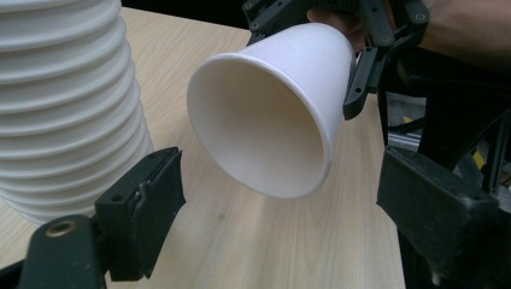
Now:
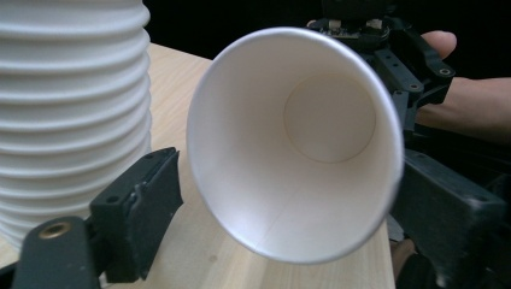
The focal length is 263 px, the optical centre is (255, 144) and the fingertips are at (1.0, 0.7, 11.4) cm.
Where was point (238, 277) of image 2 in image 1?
[247, 231]
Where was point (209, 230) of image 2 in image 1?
[215, 192]
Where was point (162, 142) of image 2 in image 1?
[157, 114]
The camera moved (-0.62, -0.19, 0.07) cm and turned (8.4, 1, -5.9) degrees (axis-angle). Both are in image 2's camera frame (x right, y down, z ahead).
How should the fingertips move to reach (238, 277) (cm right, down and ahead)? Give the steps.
Match in image 1: (247, 231)
Lens distortion: small
With the camera's turn undone = (247, 231) rotated by (-8.4, -1, 5.9) degrees = (230, 275)
Disparity in x = 230 - 238 = -8 px, too small to triangulate
Estimated depth ≈ 20.3 cm
Right of the camera ≈ -1.4 cm
Down from the camera ≈ 10.4 cm
From the fingertips = (right, down, depth) - fingertips = (-1.4, 10.4, 20.3) - (1.0, 0.7, 11.4) = (-2.4, 9.7, 8.9) cm
Between the fingers? no
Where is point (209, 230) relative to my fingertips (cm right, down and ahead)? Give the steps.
Match in image 1: (215, 192)
Lens distortion: small
With the camera's turn undone = (215, 192) rotated by (-8.4, -1, 5.9) degrees = (202, 229)
Disparity in x = 202 - 209 = -7 px, too small to triangulate
Estimated depth ≈ 23.2 cm
Right of the camera = (x - centre x) × depth / focal length = (209 - 255) × 23.2 / 263 = -4.1 cm
Down from the camera = (y - centre y) × depth / focal length = (230 - 144) × 23.2 / 263 = 7.6 cm
From the fingertips = (right, down, depth) - fingertips = (-4.1, 7.6, 23.2) - (1.0, 0.7, 11.4) = (-5.1, 6.9, 11.8) cm
Between the fingers? no
